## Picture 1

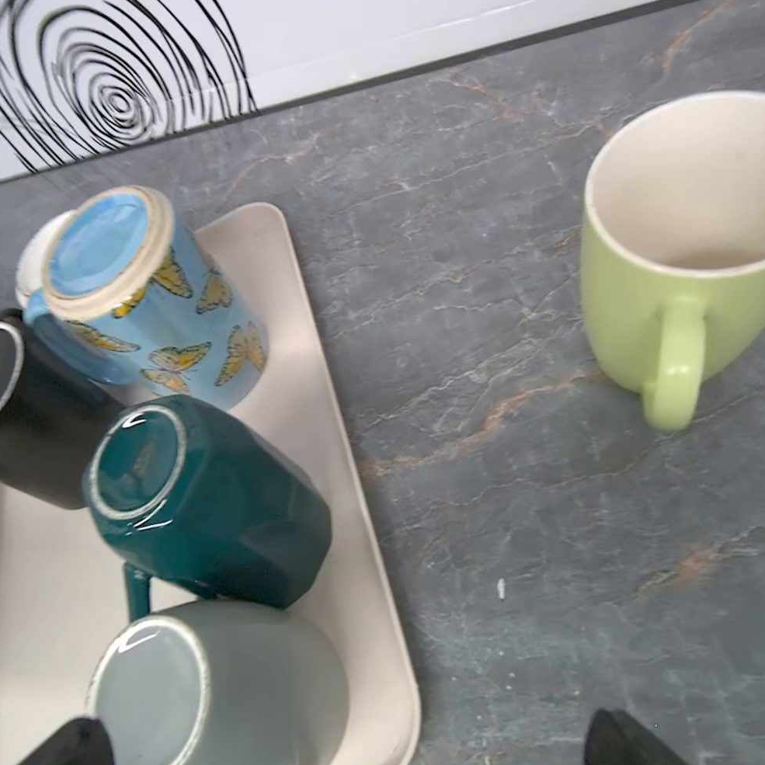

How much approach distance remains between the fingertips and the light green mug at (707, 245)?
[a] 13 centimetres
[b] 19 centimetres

[b]

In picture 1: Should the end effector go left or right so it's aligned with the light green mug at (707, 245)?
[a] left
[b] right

[b]

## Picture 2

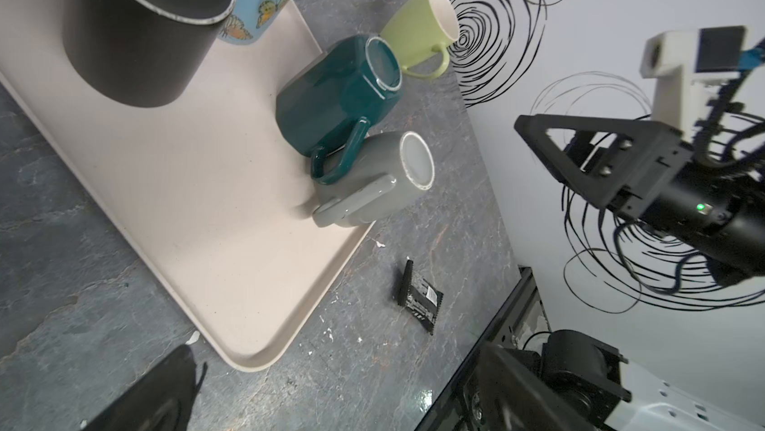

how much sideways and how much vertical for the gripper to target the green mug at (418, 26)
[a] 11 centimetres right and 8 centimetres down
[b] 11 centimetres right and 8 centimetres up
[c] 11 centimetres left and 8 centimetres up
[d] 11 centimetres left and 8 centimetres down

[b]

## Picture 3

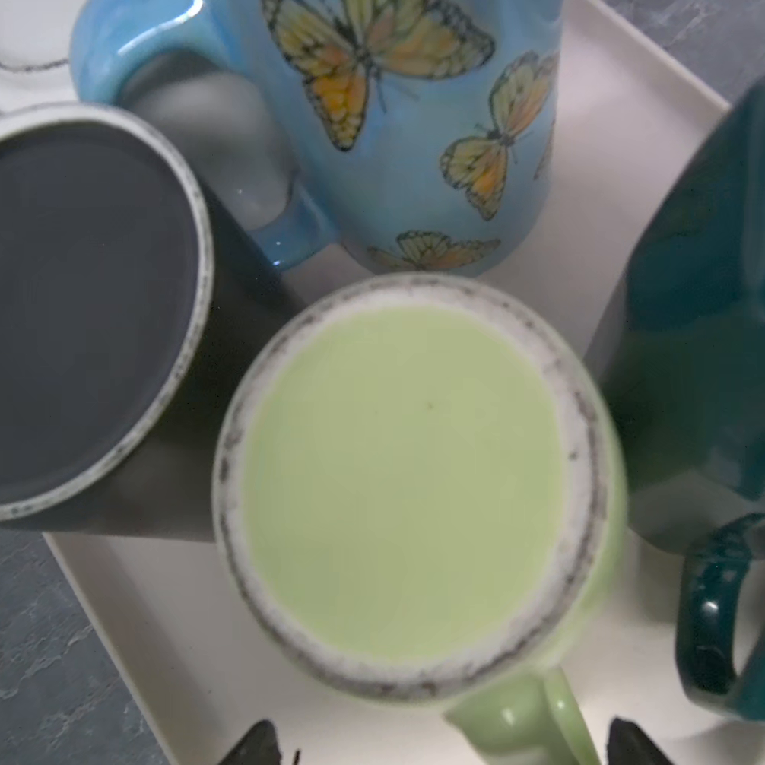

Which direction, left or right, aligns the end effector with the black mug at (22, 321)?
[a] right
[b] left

[b]

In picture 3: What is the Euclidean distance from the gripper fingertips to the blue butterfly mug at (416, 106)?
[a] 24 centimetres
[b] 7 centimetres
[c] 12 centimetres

[c]

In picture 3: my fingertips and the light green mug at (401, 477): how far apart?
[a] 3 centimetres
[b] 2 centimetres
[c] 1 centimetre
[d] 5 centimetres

[d]

